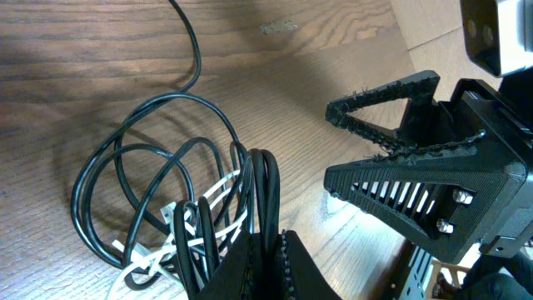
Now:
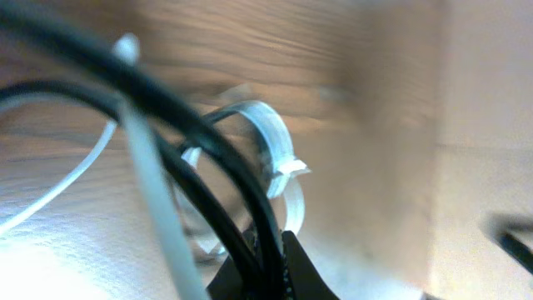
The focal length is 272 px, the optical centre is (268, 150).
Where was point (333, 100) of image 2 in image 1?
[276, 35]
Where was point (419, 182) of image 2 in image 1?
hidden
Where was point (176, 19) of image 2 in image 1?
[131, 11]
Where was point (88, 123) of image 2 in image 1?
[106, 90]
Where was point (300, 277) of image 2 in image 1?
on the gripper
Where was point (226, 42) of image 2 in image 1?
[171, 16]
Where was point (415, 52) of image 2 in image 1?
out of view
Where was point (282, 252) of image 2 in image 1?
on the gripper
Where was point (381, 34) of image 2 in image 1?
out of view
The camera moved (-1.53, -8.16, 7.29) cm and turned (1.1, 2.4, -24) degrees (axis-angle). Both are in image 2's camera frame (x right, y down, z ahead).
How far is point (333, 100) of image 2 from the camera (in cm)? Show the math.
Match in image 1: (276, 35)
Lens distortion: small
With the camera's turn undone = (276, 35) rotated by (-1.1, -2.4, 24) degrees = (309, 52)
Shift in y = 52 - 100 = -48 px
Pixels from centre = 52 - 150 = -98 px
Depth = (focal length * move down - pixels from centre * move ahead) / shift = (272 * (-8.16) - (-98) * 7.29) / (-48) = (-2219.52 - (-714.42)) / (-48) = -1505.1 / (-48) = 31.4 cm
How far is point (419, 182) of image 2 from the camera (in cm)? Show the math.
Match in image 1: hidden, so can't triangulate
Depth ≈ 57.2 cm
